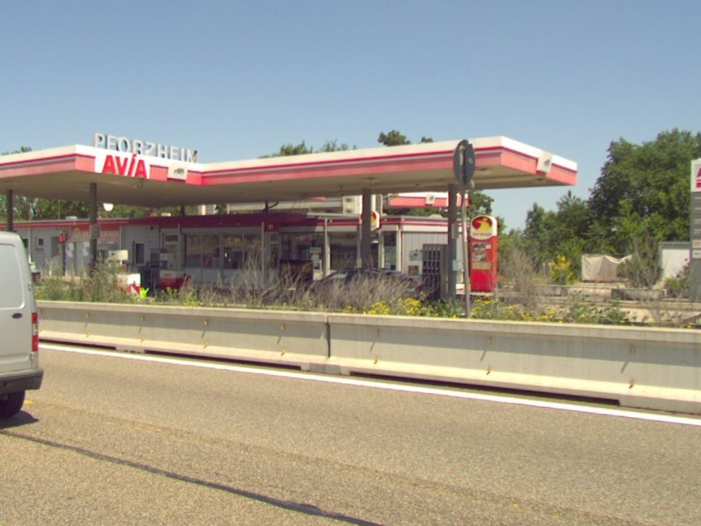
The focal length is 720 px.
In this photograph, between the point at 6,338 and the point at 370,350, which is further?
the point at 370,350

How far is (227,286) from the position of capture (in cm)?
1222

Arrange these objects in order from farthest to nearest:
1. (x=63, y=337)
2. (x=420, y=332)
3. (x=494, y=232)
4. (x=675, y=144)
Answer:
(x=675, y=144), (x=494, y=232), (x=420, y=332), (x=63, y=337)

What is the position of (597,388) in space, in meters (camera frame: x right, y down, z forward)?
(2.55, 1.29, 8.22)

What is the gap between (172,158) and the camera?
27.3 metres

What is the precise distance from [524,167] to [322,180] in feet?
22.8

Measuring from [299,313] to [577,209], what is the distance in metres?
53.1

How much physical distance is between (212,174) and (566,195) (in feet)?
133

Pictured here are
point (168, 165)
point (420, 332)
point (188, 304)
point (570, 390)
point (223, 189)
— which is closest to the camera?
point (570, 390)

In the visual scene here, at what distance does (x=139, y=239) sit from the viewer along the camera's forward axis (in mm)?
41589

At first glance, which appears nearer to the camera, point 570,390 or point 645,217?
point 570,390

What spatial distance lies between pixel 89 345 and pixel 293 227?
103 feet

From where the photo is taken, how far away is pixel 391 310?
9.93m

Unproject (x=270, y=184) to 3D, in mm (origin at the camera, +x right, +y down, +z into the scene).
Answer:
(-3044, -2895, 27177)

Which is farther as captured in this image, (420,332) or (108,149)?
(108,149)

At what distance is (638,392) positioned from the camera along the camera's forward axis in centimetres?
804

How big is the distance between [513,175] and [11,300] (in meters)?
21.9

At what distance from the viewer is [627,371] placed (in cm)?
814

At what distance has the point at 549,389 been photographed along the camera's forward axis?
27.7ft

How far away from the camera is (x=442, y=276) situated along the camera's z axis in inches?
1057

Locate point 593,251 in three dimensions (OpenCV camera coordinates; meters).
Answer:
(17.81, -0.83, 58.21)

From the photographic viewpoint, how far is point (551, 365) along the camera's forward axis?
8553 millimetres

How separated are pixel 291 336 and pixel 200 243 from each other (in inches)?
1275
